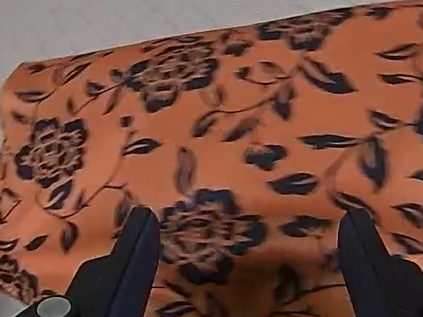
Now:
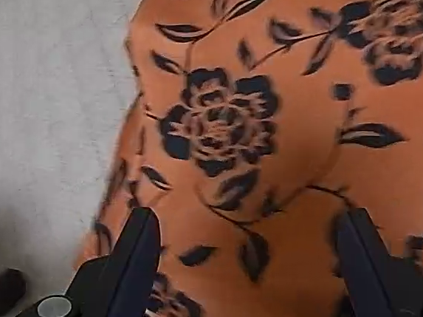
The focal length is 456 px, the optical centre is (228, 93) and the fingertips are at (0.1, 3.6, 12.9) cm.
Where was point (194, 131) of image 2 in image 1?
[36, 160]
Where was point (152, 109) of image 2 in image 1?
[10, 149]
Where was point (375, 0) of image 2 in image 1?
[153, 58]
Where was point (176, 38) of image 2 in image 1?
[27, 100]
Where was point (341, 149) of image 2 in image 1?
[124, 158]
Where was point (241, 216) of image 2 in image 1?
[63, 212]
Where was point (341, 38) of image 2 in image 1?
[128, 86]
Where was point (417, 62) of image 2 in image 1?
[174, 94]
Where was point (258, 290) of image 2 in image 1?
[69, 259]
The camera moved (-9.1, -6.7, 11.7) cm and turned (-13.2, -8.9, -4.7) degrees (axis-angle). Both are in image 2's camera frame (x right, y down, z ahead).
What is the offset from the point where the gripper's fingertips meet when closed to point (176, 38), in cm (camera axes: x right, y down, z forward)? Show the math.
In image 1: (27, 100)
Lens distortion: too large to triangulate
Estimated depth ≈ 31.5 cm
Right of the camera = (x - centre x) · depth / focal length = (176 - 228) · 31.5 / 456 = -3.6 cm
Down from the camera = (y - centre y) · depth / focal length = (38 - 93) · 31.5 / 456 = -3.8 cm
Offset = (right, down, depth) - fingertips = (-3.6, -3.8, 31.5) - (0.1, 3.6, 12.9) = (-3.7, -7.4, 18.6) cm
Between the fingers? no
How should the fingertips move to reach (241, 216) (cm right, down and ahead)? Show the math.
In image 1: (63, 212)
Lens distortion: noticeable, but triangulation still works here
Corrected for the turn = (63, 212) rotated by (13.2, 8.9, 4.7) degrees = (139, 92)
Disparity in y = 92 - 216 = -124 px
Pixels from centre = 92 - 93 = -1 px
Depth = (focal length · move down - pixels from centre · move ahead) / disparity = (456 · (-6.7) - (-1) · 11.7) / (-124) = (-3055.2 - (-11.7)) / (-124) = -3043.5 / (-124) = 24.5 cm
Right of the camera ≈ 0.8 cm
Down from the camera ≈ 6.8 cm
Offset = (right, down, depth) - fingertips = (0.8, 6.8, 24.5) - (0.1, 3.6, 12.9) = (0.7, 3.2, 11.6) cm
Between the fingers? no
